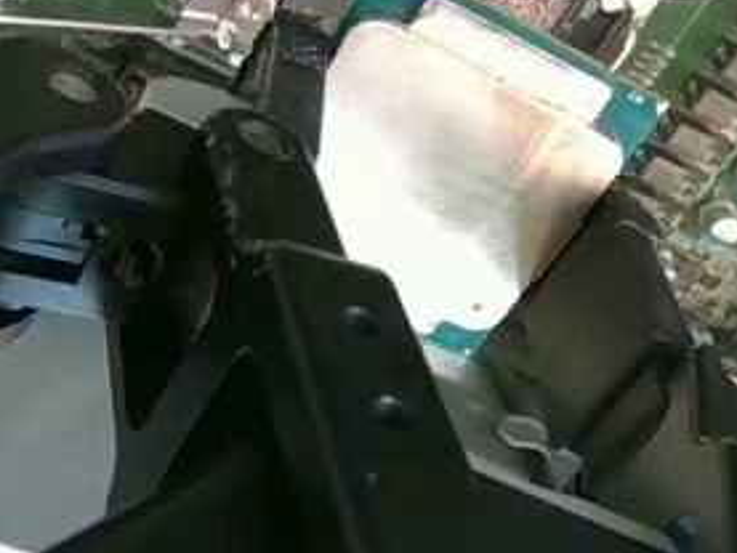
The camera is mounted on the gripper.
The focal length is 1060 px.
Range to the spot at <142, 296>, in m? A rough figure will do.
0.11 meters.
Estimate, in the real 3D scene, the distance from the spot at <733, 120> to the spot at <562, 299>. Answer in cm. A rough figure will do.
About 12 centimeters apart.
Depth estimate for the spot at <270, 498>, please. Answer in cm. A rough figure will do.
8 centimeters from the camera.
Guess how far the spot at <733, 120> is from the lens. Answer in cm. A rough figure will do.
Looks like 25 centimeters.
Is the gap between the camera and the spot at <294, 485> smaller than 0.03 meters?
No.
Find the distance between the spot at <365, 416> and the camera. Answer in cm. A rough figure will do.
Maybe 8 centimeters.
